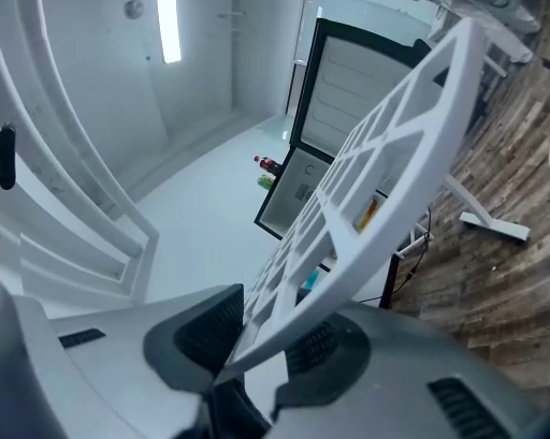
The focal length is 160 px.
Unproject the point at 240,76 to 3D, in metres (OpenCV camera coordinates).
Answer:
(-0.553, -2.418, 2.129)

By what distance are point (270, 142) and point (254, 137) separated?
0.781 feet

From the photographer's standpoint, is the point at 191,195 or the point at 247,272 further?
the point at 191,195

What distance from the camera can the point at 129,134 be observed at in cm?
136.7

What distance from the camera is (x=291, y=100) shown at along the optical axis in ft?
7.358

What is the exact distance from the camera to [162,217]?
4.260 ft

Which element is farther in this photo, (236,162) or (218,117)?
(218,117)

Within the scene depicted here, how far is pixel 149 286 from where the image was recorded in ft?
3.291

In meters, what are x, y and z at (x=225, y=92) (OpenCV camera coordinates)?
(-0.831, -2.183, 2.247)

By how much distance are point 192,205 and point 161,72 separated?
1765 mm

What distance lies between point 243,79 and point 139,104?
174.9 centimetres

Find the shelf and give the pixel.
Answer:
(406, 218)

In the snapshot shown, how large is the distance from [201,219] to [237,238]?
0.381 meters

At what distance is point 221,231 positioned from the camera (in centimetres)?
129.5

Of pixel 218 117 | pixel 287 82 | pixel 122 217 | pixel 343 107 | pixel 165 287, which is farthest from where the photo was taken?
pixel 218 117

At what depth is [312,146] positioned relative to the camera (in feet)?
1.721

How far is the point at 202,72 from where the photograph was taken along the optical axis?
5.500 feet

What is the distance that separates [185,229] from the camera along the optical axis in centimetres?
126.9
